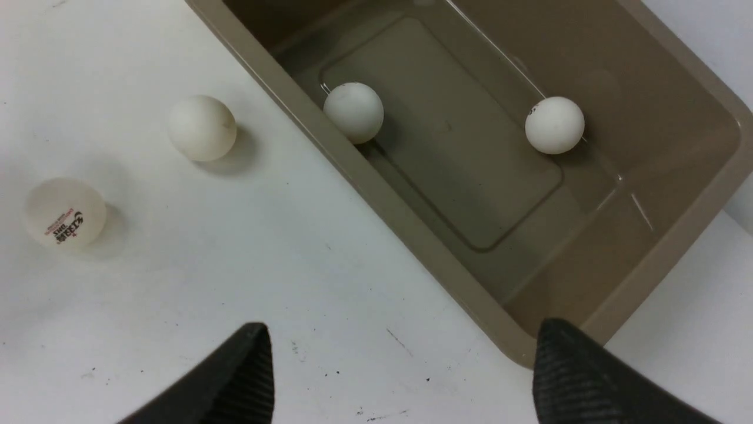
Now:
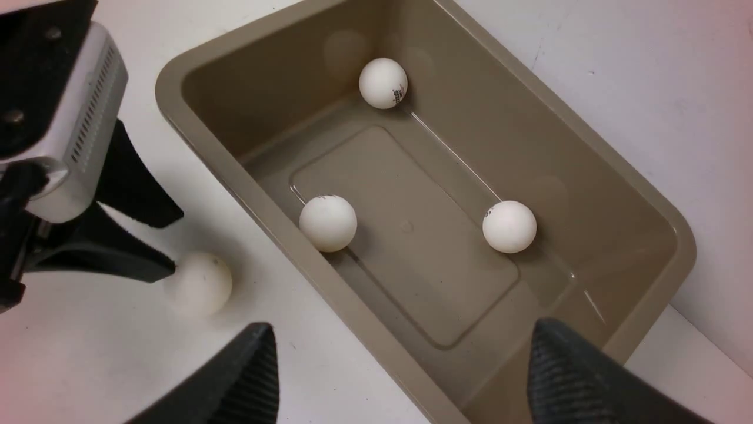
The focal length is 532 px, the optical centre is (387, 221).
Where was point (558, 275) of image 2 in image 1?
[604, 178]
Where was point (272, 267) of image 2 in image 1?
[305, 168]
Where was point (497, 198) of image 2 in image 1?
[541, 94]
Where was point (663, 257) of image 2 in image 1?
[724, 154]
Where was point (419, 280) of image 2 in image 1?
[457, 182]
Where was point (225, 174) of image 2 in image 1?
[253, 63]
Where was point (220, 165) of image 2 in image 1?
[247, 53]
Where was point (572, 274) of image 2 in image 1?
[619, 176]
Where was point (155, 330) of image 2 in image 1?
[191, 230]
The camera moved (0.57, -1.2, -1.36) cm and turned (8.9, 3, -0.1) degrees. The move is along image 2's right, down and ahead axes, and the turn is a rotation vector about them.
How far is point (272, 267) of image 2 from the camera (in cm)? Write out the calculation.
Same point in image 1: (305, 168)
Lens distortion: small
Corrected for the turn = (305, 168) rotated by (-8.9, -3, 0.1) degrees = (277, 251)
Shift in y = 251 - 267 = -16 px
Pixels from centre = 251 - 221 = 30 px
Depth = (focal length · move down - pixels from centre · move ahead) / shift = (532 · (-1.2) - 30 · (-1.36)) / (-16) = (-638.4 - (-40.8)) / (-16) = -597.6 / (-16) = 37.4 cm
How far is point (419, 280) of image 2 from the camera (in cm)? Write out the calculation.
Same point in image 1: (457, 182)
Lens distortion: small
Corrected for the turn = (457, 182) rotated by (-8.9, -3, 0.1) degrees = (429, 265)
Shift in y = 265 - 280 = -15 px
Pixels from centre = 265 - 221 = 44 px
Depth = (focal length · move down - pixels from centre · move ahead) / shift = (532 · (-1.2) - 44 · (-1.36)) / (-15) = (-638.4 - (-59.84)) / (-15) = -578.56 / (-15) = 38.6 cm
